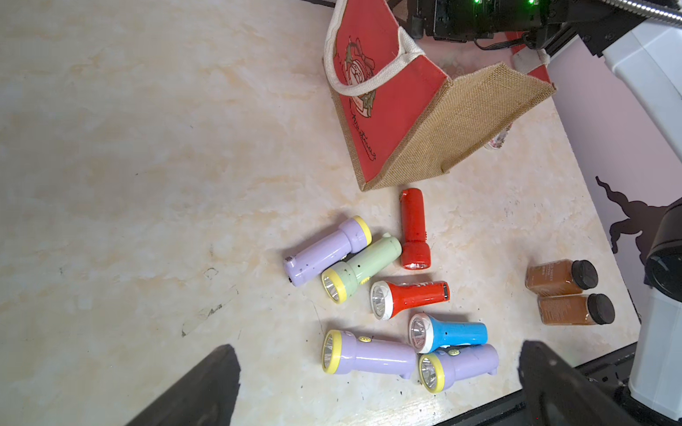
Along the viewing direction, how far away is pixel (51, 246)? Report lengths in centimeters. It's 36 centimeters away.
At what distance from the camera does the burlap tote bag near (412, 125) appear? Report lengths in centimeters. The camera is 34 centimeters from the burlap tote bag near (412, 125).
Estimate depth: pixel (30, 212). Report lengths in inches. About 14 inches from the camera.
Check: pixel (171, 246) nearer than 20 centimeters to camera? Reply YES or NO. NO
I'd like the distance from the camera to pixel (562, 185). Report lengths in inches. 25 inches, roughly.
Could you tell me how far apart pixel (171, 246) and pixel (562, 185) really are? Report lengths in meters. It's about 0.77 meters.
